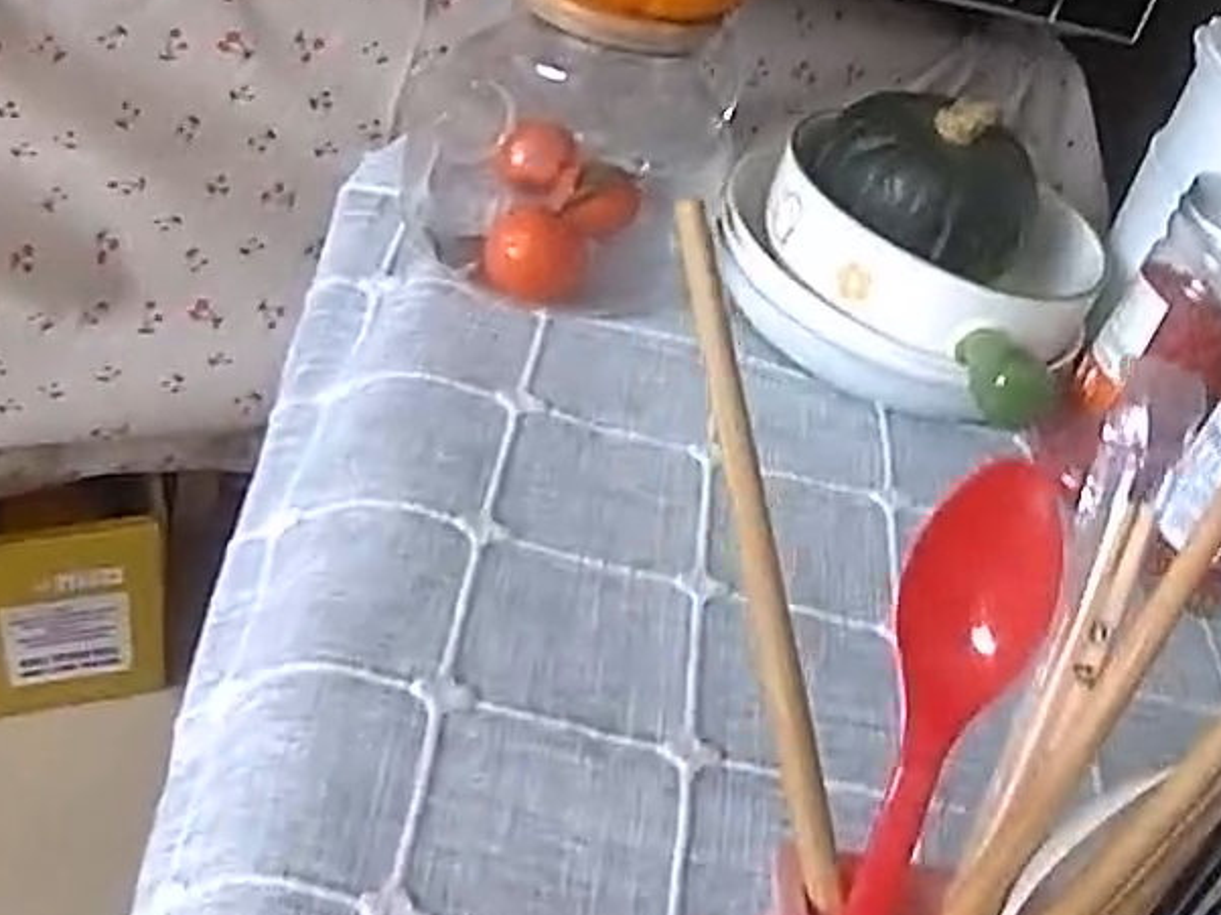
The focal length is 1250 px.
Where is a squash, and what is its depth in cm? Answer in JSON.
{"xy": [931, 177], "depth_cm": 47.5}
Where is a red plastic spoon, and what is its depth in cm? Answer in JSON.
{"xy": [978, 589], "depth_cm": 20.7}
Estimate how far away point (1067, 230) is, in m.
0.531
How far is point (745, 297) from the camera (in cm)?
50.3
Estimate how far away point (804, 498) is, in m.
0.457
